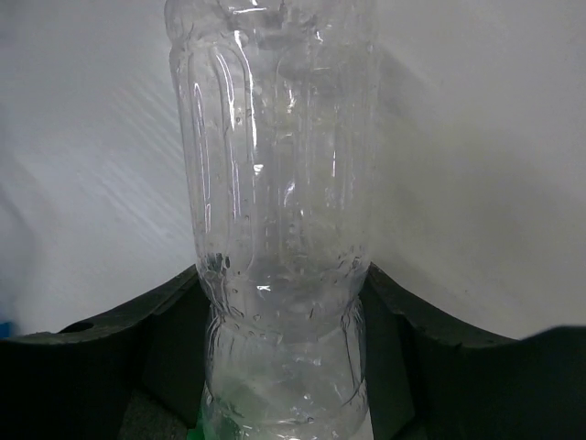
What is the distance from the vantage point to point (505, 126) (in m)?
0.144

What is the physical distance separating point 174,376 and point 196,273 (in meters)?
0.036

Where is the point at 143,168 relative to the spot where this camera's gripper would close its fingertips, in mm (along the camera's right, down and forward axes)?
(-67, -42, 16)

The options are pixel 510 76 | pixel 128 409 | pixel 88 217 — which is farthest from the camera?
pixel 88 217

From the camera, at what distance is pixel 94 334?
0.068 meters

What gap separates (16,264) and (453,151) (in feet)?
0.716

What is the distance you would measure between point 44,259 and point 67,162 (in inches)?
2.07

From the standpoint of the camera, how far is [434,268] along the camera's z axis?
0.518 feet

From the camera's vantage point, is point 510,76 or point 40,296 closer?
point 510,76

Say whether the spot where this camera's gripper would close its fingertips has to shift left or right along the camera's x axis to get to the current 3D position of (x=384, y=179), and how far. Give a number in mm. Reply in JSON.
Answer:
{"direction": "right", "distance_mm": 41}

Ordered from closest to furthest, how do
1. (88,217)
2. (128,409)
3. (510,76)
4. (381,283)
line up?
(128,409) < (381,283) < (510,76) < (88,217)

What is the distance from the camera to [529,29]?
137mm

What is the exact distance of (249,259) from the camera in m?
0.117

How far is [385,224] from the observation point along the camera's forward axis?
0.157m

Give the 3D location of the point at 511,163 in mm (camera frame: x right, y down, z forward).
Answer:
(86, -22, 147)

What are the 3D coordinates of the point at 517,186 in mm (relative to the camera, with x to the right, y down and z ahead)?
(90, -13, 148)

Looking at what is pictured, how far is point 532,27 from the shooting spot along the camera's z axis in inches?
5.38

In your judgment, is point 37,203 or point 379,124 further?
point 37,203

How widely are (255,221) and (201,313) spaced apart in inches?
1.35

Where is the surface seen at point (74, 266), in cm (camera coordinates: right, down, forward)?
(-11.4, 2.5, 17.9)

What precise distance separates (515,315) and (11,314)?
251 mm

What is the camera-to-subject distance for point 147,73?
6.15 inches

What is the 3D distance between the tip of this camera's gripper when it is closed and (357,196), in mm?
40

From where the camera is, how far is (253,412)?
0.403 feet

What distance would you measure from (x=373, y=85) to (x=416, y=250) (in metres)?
0.072

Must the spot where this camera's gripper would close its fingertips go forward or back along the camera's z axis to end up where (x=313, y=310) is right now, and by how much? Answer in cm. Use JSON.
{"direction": "back", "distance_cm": 2.8}
